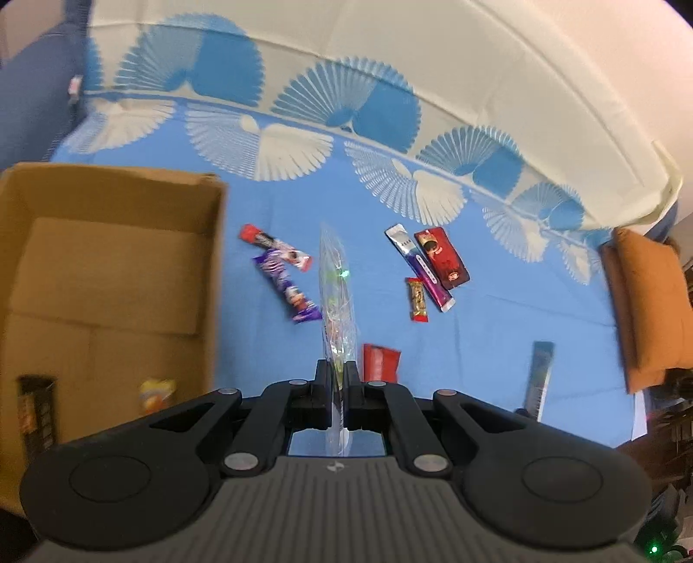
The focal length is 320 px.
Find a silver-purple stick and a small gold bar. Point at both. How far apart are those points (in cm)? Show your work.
Silver-purple stick: at (417, 266), depth ~ 49.0 cm
Small gold bar: at (417, 299), depth ~ 46.9 cm
Difference in the image plane ~ 5.1 cm
Depth difference = 49.0 - 46.9 = 2.1 cm
Total distance = sqrt(difference in the image plane**2 + depth difference**2) = sqrt(5.1**2 + 2.1**2) = 5.5 cm
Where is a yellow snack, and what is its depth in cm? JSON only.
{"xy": [156, 392], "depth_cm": 26.4}
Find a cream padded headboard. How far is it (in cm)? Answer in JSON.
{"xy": [433, 65], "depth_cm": 42.0}
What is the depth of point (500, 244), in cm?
60.7
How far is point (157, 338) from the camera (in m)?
0.30
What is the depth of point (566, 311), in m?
0.63
